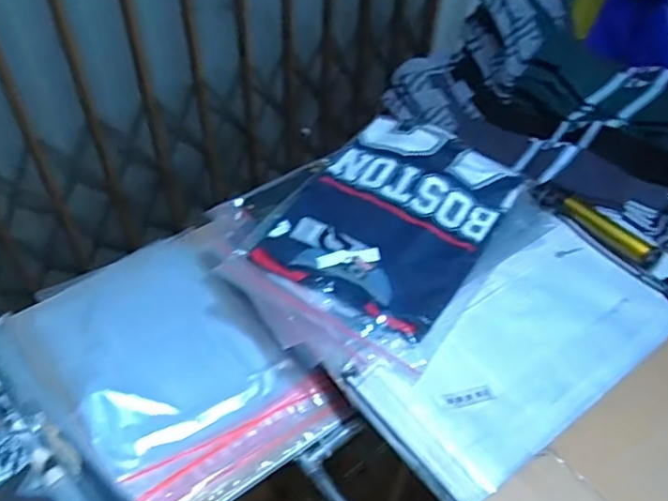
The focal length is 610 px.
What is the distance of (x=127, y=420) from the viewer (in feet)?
2.407

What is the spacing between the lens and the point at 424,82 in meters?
1.119

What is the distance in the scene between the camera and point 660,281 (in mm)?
795

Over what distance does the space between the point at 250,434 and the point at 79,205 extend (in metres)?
1.159

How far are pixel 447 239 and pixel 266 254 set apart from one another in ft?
0.774

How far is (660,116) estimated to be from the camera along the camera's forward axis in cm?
97.5

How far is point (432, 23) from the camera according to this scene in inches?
83.50

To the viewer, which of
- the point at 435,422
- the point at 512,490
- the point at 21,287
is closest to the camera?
the point at 512,490

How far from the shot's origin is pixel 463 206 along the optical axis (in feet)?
2.772

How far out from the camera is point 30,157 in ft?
4.995

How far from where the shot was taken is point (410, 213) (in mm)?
836

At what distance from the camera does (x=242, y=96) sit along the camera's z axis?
5.935 feet

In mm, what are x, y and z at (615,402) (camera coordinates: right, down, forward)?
(351, 191, 745)

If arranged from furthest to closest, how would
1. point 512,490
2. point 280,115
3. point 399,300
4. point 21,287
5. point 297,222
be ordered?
point 280,115
point 21,287
point 297,222
point 399,300
point 512,490

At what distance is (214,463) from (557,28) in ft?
3.019

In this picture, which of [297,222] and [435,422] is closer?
[435,422]

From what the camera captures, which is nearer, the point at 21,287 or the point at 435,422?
the point at 435,422

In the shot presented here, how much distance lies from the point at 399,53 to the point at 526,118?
1.108 meters

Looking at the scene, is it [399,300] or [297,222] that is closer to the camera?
[399,300]

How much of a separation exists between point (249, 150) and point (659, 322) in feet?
4.588

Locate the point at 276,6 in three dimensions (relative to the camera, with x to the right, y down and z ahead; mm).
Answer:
(-155, -646, 1731)

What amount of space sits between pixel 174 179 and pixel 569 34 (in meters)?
1.131

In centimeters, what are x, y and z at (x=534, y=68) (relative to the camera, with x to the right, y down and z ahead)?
(33.9, -30.3, 107.9)
